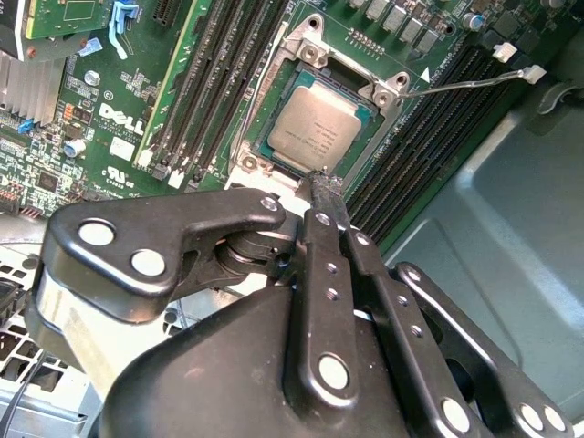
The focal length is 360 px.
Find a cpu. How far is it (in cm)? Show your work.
Pixel: (315, 128)
Edge pixels: (293, 164), (337, 94)
Span in pixels = sqrt((337 - 293)**2 + (164 - 94)**2) = 83 px
Real span ~ 4.7 cm
Depth = focal length * real span / span in pixels = 360 * 4.7 / 83 = 20.4 cm
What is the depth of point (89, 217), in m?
0.07
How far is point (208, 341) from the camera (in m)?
0.06
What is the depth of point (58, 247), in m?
0.06
